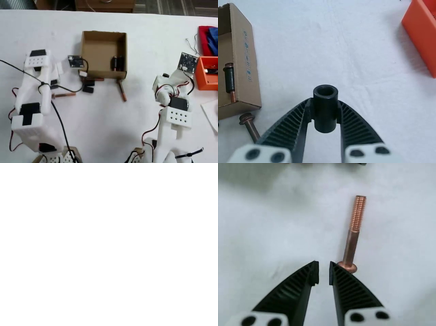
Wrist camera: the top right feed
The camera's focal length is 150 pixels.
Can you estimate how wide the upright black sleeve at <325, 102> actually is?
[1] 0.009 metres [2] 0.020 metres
[2] 0.020 metres
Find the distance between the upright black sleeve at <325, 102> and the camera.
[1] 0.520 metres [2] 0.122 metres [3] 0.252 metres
[2] 0.122 metres
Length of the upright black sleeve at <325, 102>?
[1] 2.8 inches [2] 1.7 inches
[2] 1.7 inches
